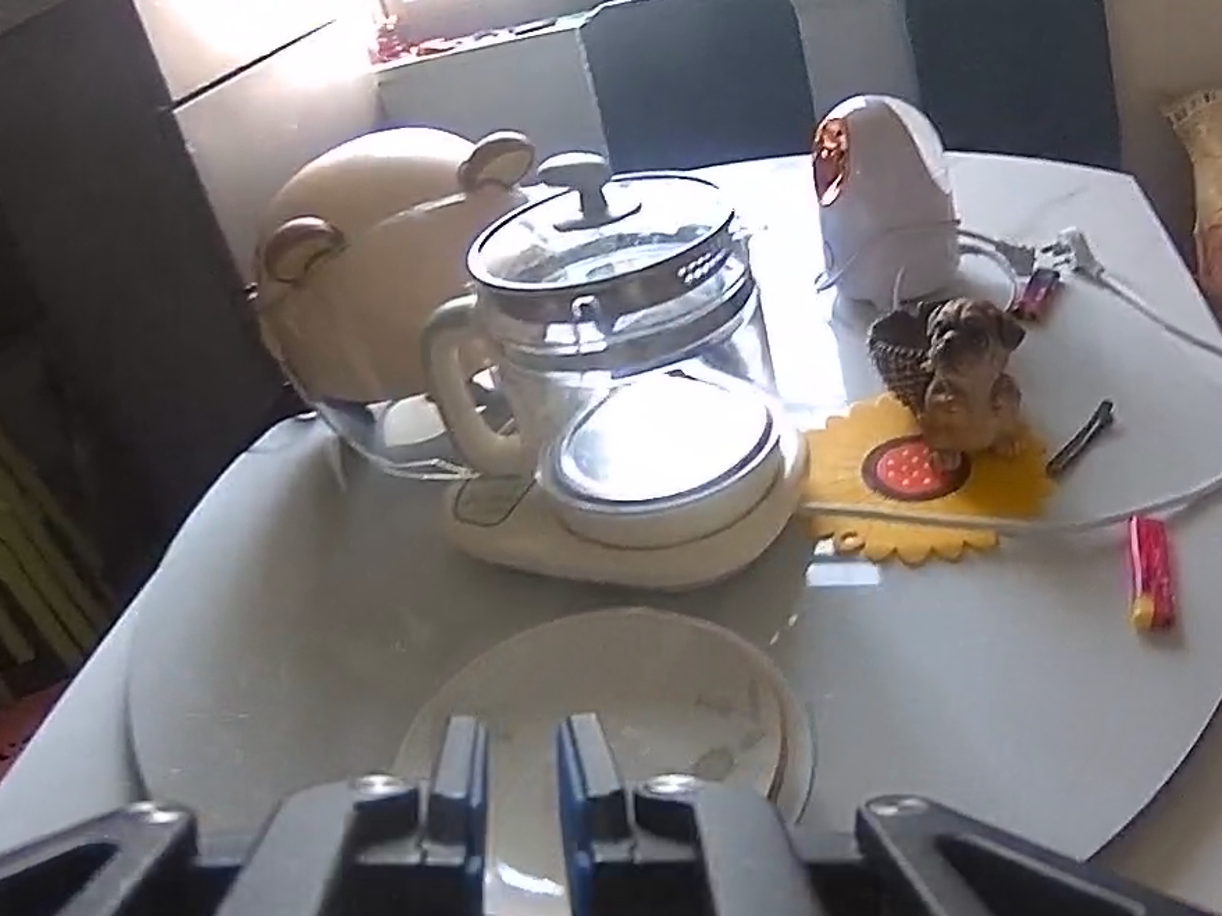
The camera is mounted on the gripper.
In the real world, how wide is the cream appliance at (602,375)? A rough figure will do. about 0.20 m
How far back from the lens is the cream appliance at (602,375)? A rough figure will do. about 0.52 m
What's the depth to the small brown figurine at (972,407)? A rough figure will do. about 0.58 m
